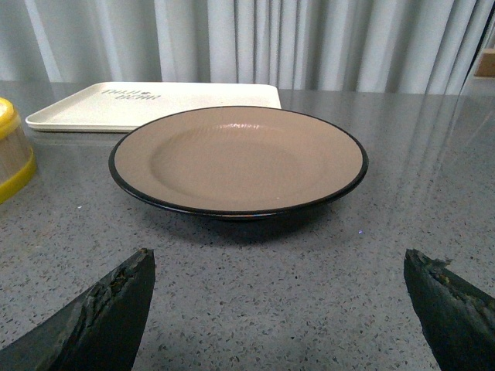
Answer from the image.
- What's the distance from my viewpoint to the plate near column 224, row 162? Round it. Answer in a sentence.
- Seen from the camera, the plate near column 224, row 162 lies at a depth of 32 centimeters.
- Which way is the plate near column 224, row 162 from the fingertips, left or right, and how far? Round it. Answer in a sentence.
- Lining my fingers up with the plate near column 224, row 162 takes a sideways move of 3 centimeters to the left.
